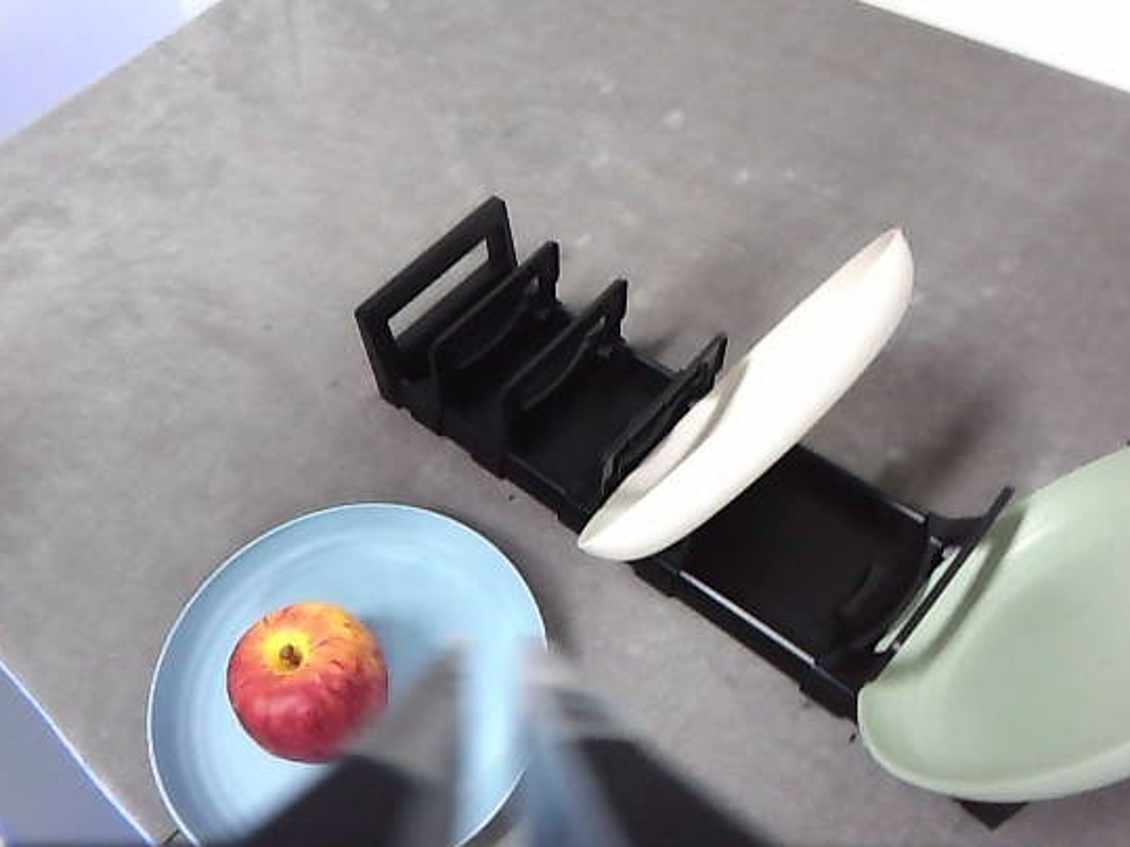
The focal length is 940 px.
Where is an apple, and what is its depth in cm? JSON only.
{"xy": [307, 680], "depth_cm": 41.9}
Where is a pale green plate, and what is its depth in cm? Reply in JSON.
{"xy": [1015, 695], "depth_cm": 39.1}
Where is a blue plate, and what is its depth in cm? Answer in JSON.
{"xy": [420, 575], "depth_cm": 51.3}
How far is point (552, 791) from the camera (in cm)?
9.2
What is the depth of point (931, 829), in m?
0.427
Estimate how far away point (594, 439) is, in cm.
54.9
